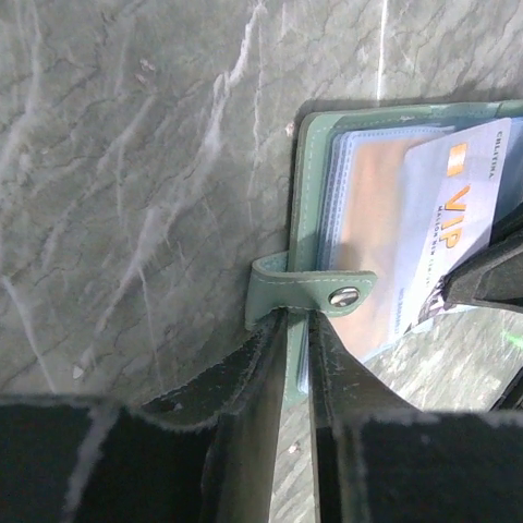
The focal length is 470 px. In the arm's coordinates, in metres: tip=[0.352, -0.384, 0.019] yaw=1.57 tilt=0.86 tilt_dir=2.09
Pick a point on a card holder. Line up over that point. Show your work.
Card holder: pixel (301, 289)
Spot straight below the gripper: (283, 311)
Offset right in the image ≈ -0.001 m
Offset up in the image ≈ 0.013 m
Image right, in the arm's axes = (cos(yaw), sin(yaw)) = (cos(1.57), sin(1.57)) = (0.001, 1.000)
Image up, in the arm's axes = (-sin(yaw), cos(yaw)) = (-1.000, 0.001)
Move = offset right × image right + offset up × image up = -0.001 × (0.001, 1.000) + 0.013 × (-1.000, 0.001) = (-0.013, -0.001) m
New position = tip + move = (0.352, -0.384) + (-0.013, -0.001) = (0.339, -0.385) m
Distance to move = √((-0.013)² + (-0.001)²) = 0.013 m
Already lined up (within 0.02 m)? 0.013 < 0.02, so yes
